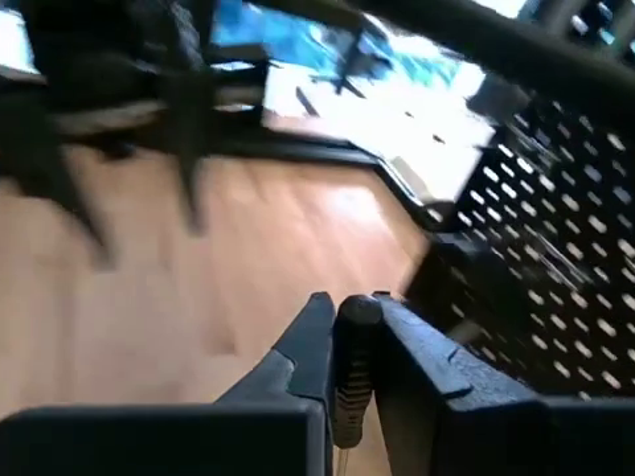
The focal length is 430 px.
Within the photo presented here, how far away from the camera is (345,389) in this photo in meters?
0.097

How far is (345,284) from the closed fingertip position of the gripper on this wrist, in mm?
390

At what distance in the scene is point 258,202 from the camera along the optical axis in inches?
22.43

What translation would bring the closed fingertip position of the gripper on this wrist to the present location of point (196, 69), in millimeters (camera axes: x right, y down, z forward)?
(-68, -100, 97)

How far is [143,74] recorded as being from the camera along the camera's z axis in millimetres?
209

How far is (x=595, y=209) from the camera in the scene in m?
0.298

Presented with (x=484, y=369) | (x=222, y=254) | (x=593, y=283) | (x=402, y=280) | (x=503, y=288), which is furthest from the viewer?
(x=402, y=280)

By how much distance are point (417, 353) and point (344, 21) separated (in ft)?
3.193

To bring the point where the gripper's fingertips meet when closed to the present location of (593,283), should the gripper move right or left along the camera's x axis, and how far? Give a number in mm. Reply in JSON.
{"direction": "right", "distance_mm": 185}

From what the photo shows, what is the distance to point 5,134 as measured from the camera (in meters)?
0.174

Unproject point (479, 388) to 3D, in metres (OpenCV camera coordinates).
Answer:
(0.023, 0.021, 0.060)

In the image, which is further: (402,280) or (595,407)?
(402,280)

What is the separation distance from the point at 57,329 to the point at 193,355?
111 mm

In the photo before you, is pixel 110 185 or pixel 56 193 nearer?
pixel 56 193

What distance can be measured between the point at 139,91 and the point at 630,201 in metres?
0.304

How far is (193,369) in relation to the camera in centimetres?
35.4

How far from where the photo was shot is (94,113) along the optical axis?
206 mm

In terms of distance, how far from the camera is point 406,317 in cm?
8.9

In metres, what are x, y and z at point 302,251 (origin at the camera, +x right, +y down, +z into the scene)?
(-0.018, 0.017, 0.519)

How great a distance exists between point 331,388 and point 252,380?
0.015m

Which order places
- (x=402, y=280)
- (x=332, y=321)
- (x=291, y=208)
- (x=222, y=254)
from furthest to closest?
(x=291, y=208) > (x=402, y=280) > (x=222, y=254) > (x=332, y=321)

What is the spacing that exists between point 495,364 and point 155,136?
1.089 ft

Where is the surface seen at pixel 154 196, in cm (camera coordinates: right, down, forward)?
(-19.6, -5.0, 51.2)

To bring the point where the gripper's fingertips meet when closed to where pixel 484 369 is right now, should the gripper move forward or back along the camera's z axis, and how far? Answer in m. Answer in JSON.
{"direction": "back", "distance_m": 0.043}

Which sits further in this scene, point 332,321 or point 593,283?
point 593,283

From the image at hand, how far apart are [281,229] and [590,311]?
343 millimetres

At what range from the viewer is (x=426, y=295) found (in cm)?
29.5
